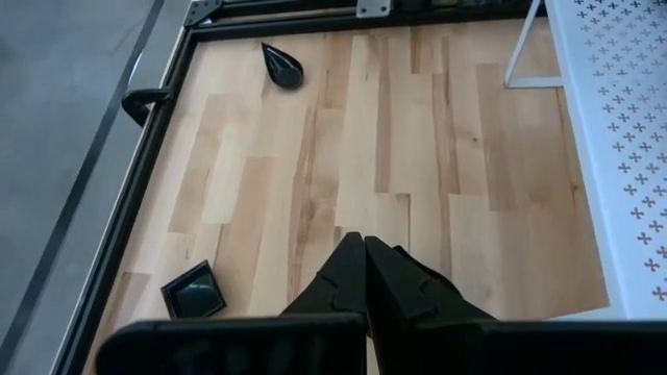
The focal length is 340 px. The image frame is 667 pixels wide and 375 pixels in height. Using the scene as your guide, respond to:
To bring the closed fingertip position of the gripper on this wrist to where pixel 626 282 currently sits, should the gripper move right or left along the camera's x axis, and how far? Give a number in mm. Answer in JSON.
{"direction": "right", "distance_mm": 158}

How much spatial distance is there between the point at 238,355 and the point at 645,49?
35.3 cm

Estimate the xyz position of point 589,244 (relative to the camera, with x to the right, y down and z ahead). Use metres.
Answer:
(0.263, 0.056, 0.347)

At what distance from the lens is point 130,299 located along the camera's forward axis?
0.403 metres

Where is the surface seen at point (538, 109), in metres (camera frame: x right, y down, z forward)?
(0.254, -0.101, 0.421)

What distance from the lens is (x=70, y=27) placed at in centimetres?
213.9

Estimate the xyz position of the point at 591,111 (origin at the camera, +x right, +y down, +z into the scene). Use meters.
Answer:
(0.184, -0.057, 0.241)

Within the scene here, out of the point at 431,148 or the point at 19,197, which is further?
the point at 19,197

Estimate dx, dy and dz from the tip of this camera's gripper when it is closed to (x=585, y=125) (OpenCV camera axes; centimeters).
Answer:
(16.7, -6.5, 12.8)

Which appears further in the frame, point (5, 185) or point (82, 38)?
point (82, 38)

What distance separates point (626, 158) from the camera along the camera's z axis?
22.3 cm

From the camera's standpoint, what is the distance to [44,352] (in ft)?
4.212

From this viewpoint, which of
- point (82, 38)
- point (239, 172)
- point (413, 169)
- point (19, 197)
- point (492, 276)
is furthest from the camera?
point (82, 38)

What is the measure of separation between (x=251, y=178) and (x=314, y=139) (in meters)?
0.098

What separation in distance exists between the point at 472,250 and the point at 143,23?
7.846ft

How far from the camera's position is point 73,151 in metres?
1.691

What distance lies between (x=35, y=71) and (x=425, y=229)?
8.595ft

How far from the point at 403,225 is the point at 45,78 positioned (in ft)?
8.174

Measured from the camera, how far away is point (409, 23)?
1.677ft

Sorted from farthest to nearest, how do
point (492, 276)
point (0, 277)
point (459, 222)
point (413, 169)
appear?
point (0, 277) > point (413, 169) > point (459, 222) > point (492, 276)

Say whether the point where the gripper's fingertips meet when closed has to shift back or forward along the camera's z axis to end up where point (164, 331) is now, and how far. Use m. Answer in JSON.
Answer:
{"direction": "back", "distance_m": 0.074}

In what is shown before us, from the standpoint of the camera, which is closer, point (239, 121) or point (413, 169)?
point (413, 169)

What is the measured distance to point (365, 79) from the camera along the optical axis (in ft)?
1.587

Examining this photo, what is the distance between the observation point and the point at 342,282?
2.82 inches

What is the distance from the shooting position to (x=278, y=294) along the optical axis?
378 mm

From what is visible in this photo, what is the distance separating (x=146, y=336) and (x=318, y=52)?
53.7 centimetres

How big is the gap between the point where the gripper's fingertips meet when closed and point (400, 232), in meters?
0.283
